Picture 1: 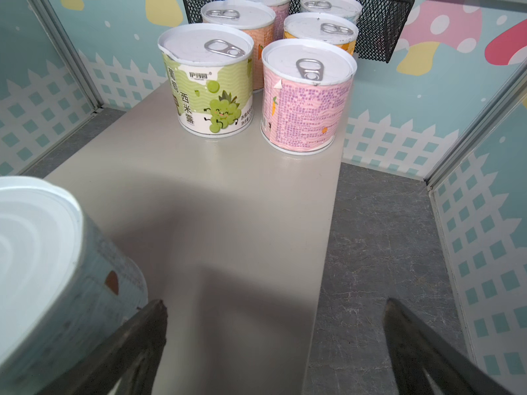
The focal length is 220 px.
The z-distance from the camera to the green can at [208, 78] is 16.5 centimeters.
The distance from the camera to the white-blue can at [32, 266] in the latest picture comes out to 7.3 centimeters.
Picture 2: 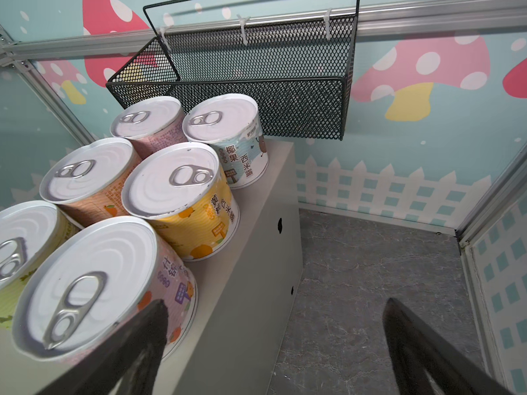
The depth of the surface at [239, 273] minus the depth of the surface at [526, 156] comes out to -16.4 centimeters.
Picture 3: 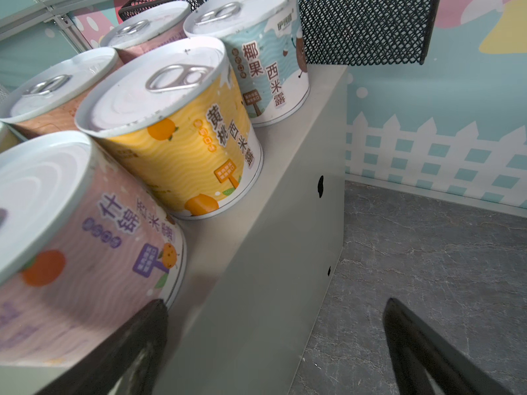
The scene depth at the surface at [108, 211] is 7.7 centimeters.
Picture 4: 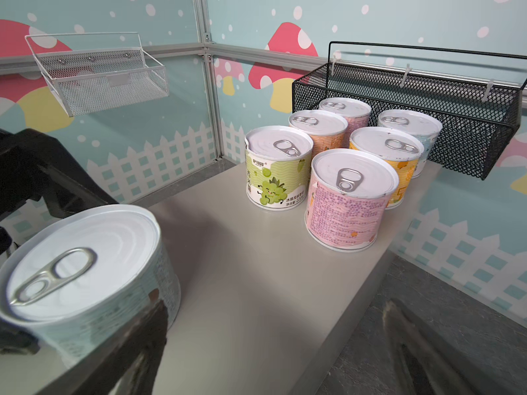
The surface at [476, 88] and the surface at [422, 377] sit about 49.8 centimeters from each other.
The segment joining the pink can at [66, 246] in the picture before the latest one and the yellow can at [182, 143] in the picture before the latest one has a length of 5.0 centimeters.
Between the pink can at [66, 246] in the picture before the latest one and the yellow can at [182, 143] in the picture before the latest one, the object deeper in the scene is the yellow can.
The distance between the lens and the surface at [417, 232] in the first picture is 55.7 centimeters.
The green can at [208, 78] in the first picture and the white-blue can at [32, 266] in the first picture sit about 14.2 centimeters from each other.
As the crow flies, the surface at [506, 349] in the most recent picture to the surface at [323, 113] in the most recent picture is 60.5 centimeters.
